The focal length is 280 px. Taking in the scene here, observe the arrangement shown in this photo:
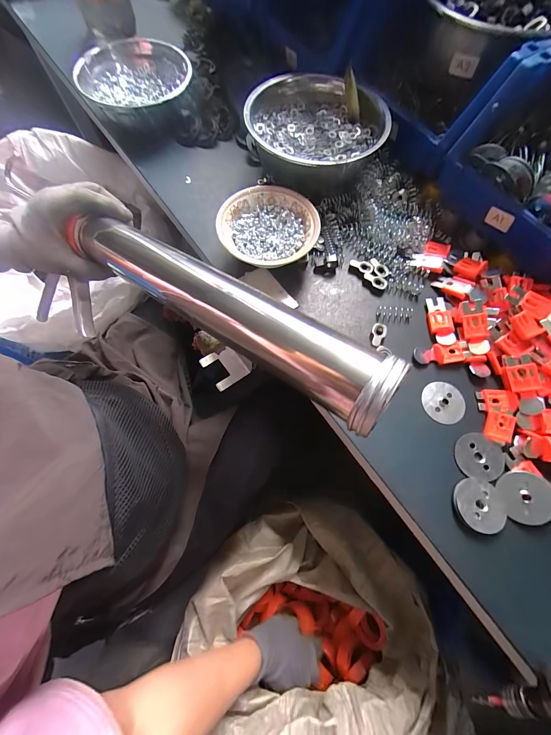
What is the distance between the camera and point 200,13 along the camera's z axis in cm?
53.8

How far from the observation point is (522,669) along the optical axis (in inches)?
10.38

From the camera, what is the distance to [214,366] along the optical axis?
0.88 m

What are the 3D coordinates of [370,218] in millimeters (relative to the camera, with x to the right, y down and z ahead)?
(126, -198, 378)

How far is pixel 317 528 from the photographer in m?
0.52

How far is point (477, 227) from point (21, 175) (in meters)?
0.74

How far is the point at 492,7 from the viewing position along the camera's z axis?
1.183 feet

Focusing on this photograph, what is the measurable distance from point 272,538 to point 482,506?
0.35 meters

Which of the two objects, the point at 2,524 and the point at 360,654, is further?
the point at 360,654

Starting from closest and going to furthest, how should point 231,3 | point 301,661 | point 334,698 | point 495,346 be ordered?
point 495,346 → point 334,698 → point 301,661 → point 231,3

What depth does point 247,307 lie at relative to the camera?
0.725 feet

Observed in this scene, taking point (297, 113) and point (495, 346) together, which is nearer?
point (495, 346)

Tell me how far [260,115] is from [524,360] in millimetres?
443

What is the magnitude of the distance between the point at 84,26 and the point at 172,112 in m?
0.31

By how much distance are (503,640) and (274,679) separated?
328 mm

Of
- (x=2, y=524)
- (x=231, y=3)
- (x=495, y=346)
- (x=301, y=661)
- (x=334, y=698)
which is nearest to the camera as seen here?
(x=2, y=524)

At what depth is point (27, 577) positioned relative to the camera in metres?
0.17

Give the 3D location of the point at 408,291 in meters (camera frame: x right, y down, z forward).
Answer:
(0.169, -0.097, 0.361)

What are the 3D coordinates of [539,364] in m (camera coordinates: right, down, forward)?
(0.276, -0.003, 0.297)

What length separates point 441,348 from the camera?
328 mm

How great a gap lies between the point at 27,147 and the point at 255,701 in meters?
0.94

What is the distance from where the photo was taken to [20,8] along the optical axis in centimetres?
55.2

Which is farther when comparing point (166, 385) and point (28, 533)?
point (166, 385)
